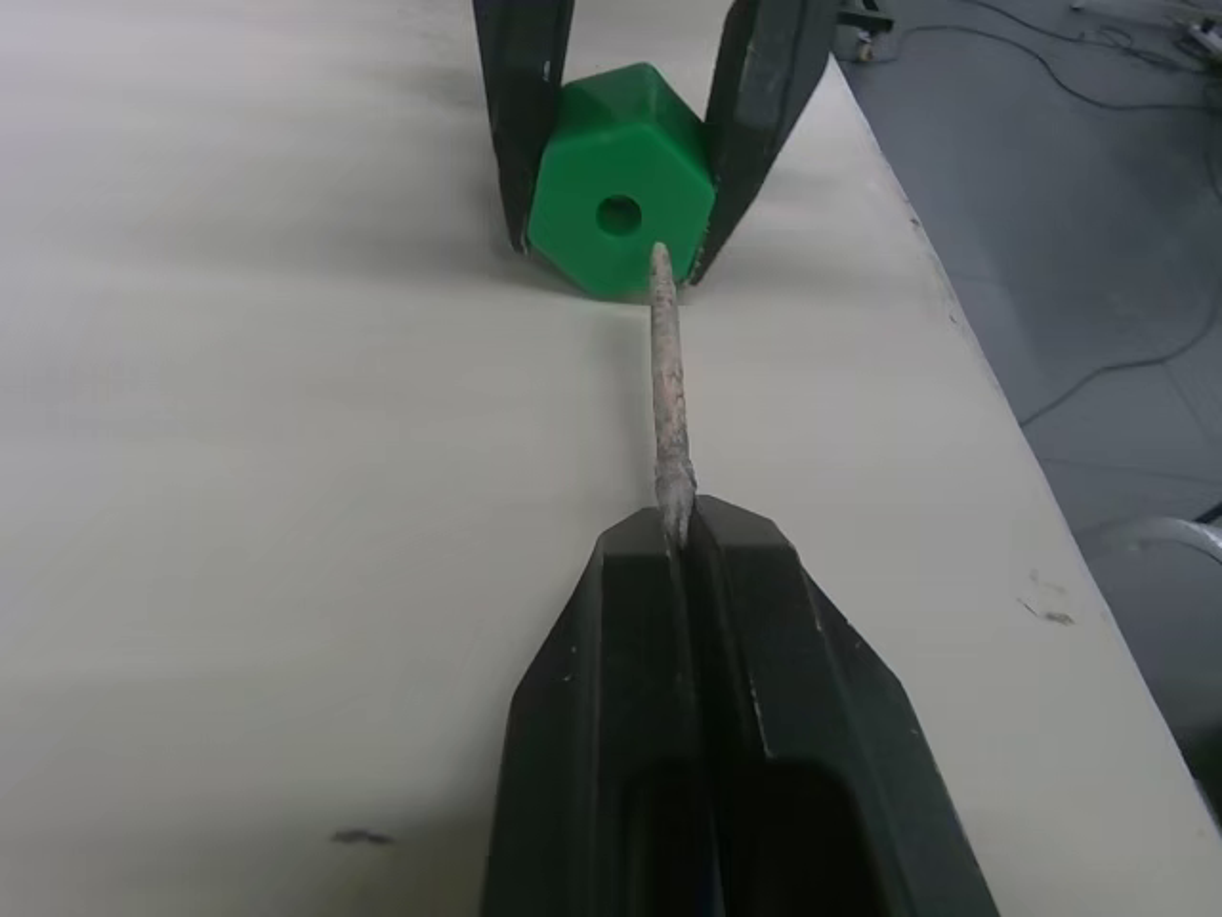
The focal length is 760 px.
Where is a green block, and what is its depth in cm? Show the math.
Position in the image: (625, 186)
Opposite edges: (594, 295), (658, 75)
Span in the image = sqrt((658 - 594)**2 + (295 - 75)**2) = 229 px
True span ~ 3.8 cm
Depth = focal length * true span / span in the image = 760 * 3.8 / 229 = 12.6 cm
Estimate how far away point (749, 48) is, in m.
0.12
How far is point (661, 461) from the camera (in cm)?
10.2
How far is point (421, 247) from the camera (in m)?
0.14
